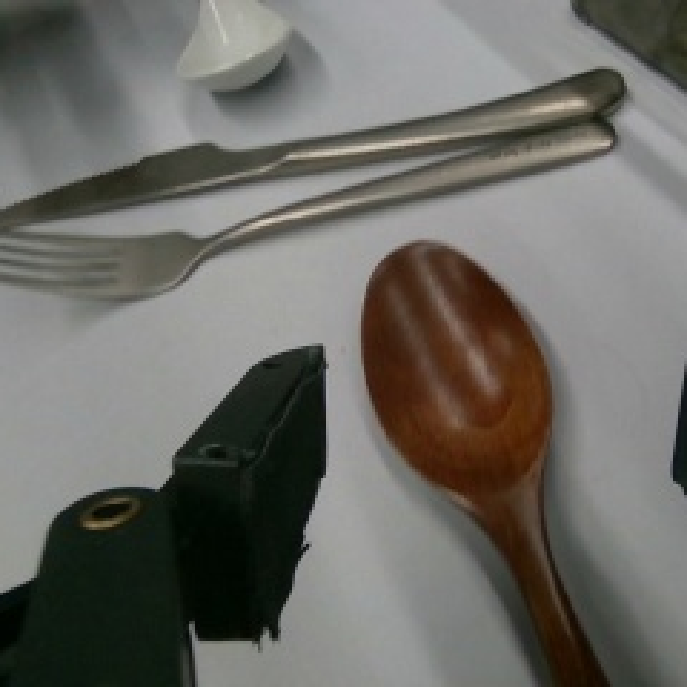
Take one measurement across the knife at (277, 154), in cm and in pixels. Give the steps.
Actual size ≈ 21.7 cm
Opposite edges: (5, 206), (622, 90)
Size in the image = √((622 − 5)² + (206 − 90)²) = 628 px
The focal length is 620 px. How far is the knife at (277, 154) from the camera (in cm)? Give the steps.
Distance = focal length × actual size ÷ size in the image = 620 × 21.7 ÷ 628 = 21.4 cm
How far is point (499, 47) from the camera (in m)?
0.217
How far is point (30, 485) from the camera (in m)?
0.167
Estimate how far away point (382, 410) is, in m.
0.152
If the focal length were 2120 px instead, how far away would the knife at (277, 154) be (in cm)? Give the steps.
Distance = focal length × actual size ÷ size in the image = 2120 × 21.7 ÷ 628 = 73.3 cm
